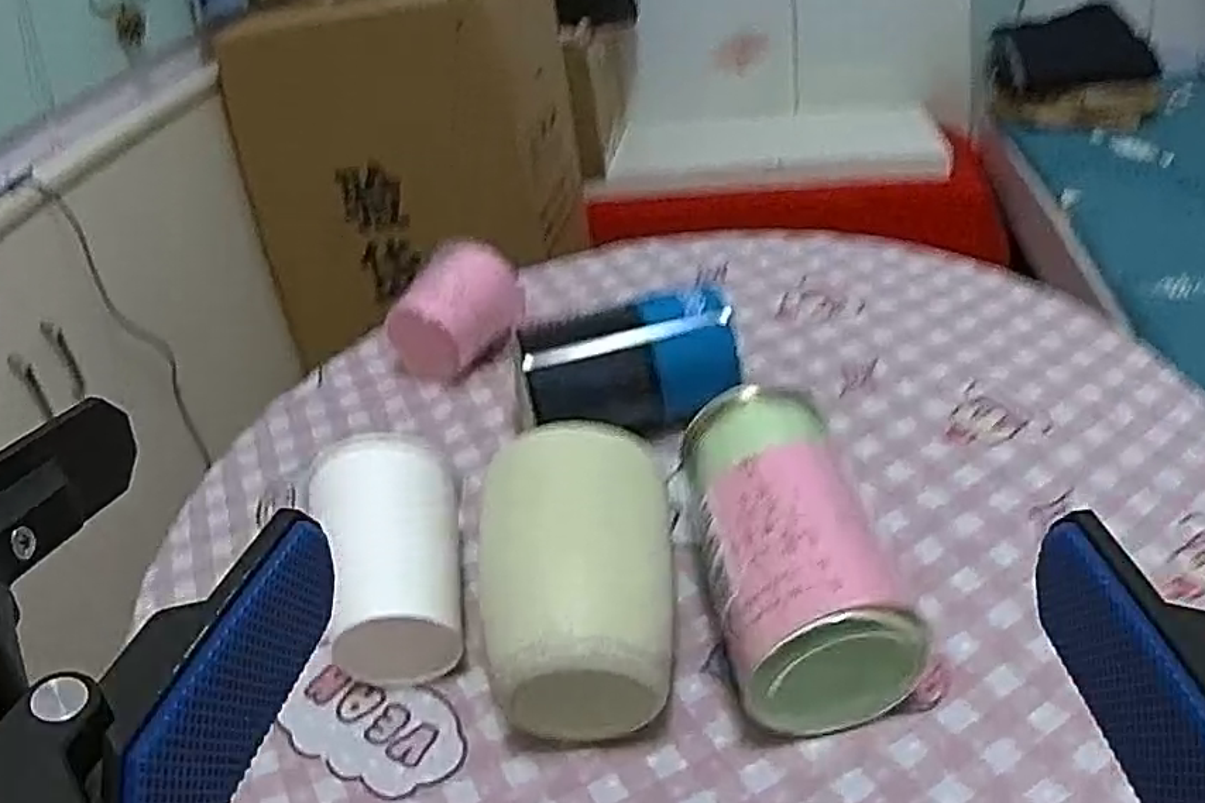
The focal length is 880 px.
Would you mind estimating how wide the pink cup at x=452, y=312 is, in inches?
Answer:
2.6
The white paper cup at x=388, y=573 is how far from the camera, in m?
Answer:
0.313
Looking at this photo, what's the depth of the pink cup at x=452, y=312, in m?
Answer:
0.502
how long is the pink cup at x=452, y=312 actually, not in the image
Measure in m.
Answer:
0.094
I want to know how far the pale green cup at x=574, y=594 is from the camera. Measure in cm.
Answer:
27.9
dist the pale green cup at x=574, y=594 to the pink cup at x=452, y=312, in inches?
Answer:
10.2
